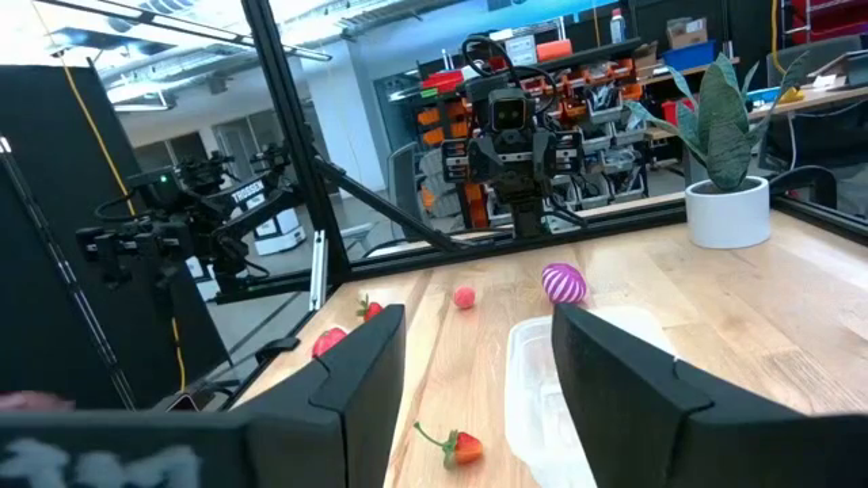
the depth move for the tiny red strawberry near x=463, y=446 to reach the magenta white-striped ball, relative to the camera, is farther
Sliding the magenta white-striped ball over to the tiny red strawberry near x=463, y=446 would move it in the image in this vertical direction: down.
Horizontal side of the magenta white-striped ball where the fingertips appear: left
